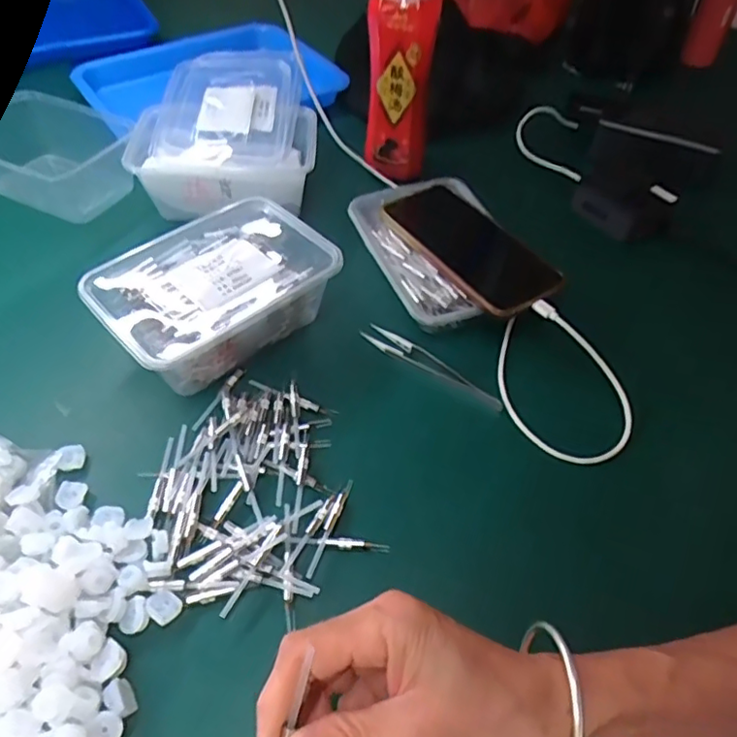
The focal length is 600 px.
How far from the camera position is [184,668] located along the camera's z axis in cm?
32.7

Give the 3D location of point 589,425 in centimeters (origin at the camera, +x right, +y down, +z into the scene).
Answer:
(16.7, 4.3, 45.4)

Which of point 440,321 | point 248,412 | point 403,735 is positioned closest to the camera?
point 403,735

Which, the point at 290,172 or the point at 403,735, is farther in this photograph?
the point at 290,172

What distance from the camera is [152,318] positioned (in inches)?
16.64

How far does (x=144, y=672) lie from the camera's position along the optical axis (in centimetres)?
32.4

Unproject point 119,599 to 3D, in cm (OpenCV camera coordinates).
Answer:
(-14.2, 13.2, 34.2)

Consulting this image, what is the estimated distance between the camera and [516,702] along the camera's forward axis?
232 mm

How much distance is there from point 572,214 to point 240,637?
49.9 centimetres

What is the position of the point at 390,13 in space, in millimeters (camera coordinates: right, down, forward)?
(19, -308, 518)

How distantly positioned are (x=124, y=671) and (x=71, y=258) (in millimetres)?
423

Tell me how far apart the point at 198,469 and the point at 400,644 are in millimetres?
212

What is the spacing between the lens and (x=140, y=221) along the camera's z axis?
632mm

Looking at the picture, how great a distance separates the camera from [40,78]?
2.735 feet

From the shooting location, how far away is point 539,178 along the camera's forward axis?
656 mm

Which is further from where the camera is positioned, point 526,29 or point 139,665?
point 526,29

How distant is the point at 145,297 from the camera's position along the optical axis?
0.435 meters

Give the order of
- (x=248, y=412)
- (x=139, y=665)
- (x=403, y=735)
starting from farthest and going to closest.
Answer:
(x=248, y=412) > (x=139, y=665) > (x=403, y=735)

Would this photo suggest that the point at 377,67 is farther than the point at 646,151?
No

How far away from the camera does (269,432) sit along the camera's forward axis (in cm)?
42.2

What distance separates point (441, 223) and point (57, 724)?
472mm

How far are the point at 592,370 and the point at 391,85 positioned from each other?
1.088ft

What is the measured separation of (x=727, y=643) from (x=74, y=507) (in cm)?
37.5
